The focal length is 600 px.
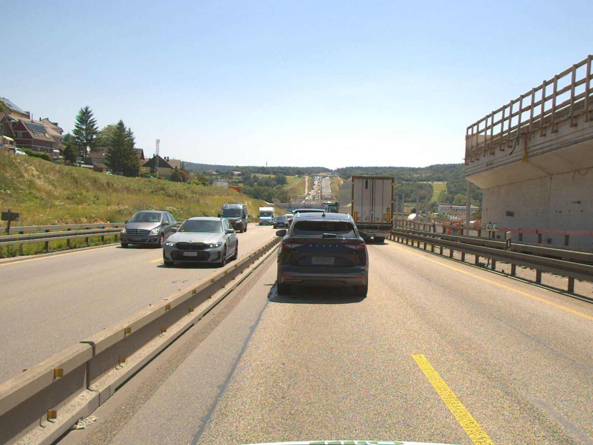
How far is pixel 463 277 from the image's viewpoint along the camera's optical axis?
1624cm

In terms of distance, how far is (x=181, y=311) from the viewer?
26.4 feet

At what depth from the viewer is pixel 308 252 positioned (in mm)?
10894

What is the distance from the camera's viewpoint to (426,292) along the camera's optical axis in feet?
41.9

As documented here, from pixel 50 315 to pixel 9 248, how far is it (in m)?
11.7

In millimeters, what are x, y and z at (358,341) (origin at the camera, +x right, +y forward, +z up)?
(793, 7602, -1442)

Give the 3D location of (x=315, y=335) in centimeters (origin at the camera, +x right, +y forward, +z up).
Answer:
(25, 791, -142)

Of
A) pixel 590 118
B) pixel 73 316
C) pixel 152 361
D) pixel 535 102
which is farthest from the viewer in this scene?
pixel 535 102

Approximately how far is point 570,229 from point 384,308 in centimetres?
1493

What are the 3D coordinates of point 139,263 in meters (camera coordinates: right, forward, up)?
(-4.84, 18.82, -1.22)

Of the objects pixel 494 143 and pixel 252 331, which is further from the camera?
pixel 494 143

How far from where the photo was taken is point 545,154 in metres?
22.3

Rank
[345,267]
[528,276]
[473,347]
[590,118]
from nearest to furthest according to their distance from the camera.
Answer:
[473,347]
[345,267]
[528,276]
[590,118]

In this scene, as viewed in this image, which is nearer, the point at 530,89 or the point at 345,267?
the point at 345,267

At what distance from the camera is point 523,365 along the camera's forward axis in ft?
20.8

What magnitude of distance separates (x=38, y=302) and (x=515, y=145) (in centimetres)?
1965

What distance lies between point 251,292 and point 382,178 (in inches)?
1002

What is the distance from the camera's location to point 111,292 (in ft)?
39.8

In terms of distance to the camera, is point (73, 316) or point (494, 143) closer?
point (73, 316)

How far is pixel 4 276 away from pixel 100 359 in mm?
11239

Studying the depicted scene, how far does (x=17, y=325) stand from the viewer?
8490 millimetres

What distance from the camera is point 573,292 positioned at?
13.1 meters

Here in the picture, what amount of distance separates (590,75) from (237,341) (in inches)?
627
